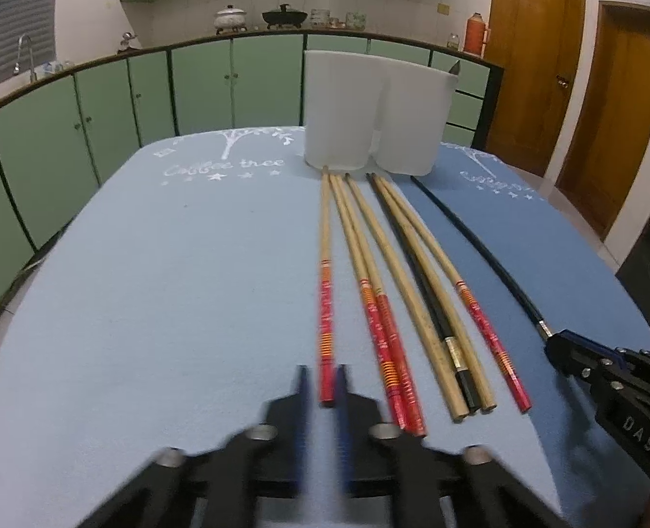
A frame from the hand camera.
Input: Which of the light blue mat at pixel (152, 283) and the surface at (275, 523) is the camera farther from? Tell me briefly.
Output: The light blue mat at pixel (152, 283) is the more distant one.
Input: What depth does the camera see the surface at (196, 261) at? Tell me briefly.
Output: The surface at (196, 261) sits about 17.6 centimeters away.
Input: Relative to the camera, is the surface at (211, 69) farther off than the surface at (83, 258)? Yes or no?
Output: yes
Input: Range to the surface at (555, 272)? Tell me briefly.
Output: It's 20.4 centimeters away.
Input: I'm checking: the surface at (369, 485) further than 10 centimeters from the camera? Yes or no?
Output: no
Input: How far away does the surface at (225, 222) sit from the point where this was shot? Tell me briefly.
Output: Approximately 21.1 centimeters.
